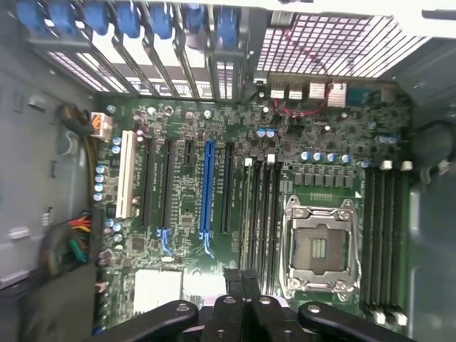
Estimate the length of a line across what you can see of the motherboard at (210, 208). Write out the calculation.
Real size: about 30.7 cm
Endpoints: (104, 209), (407, 207)
Size in the image = sqrt((407 - 104)^2 + (209 - 207)^2) = 303 px
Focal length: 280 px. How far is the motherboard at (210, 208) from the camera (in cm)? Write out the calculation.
Distance from the camera = focal length * real size / size in the image = 280 * 30.7 / 303 = 28.4 cm
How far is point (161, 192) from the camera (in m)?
0.280
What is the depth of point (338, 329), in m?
0.083
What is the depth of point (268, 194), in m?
0.284
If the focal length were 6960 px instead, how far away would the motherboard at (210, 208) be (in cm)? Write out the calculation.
Distance from the camera = focal length * real size / size in the image = 6960 * 30.7 / 303 = 705.2 cm
